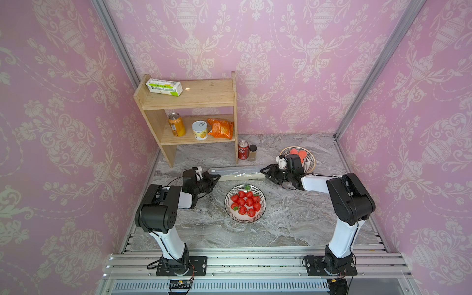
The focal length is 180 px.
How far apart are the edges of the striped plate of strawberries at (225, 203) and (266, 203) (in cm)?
20.6
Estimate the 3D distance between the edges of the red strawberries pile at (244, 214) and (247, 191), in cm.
11.5
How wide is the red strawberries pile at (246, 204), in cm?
13.9
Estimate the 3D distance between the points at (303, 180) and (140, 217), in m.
0.57
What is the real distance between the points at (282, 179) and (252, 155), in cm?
25.1
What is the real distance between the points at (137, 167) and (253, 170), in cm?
62.7
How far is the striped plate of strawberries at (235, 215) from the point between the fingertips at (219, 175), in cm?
21.9
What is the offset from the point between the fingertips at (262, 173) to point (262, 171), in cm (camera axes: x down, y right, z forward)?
-1.2, -0.5, -3.8
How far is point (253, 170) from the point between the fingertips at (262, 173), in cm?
5.5
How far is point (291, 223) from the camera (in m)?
0.87
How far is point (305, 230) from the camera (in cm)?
84.7
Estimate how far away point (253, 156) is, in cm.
105.7
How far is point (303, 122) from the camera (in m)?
1.18
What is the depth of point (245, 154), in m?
1.06
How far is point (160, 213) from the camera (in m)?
0.49
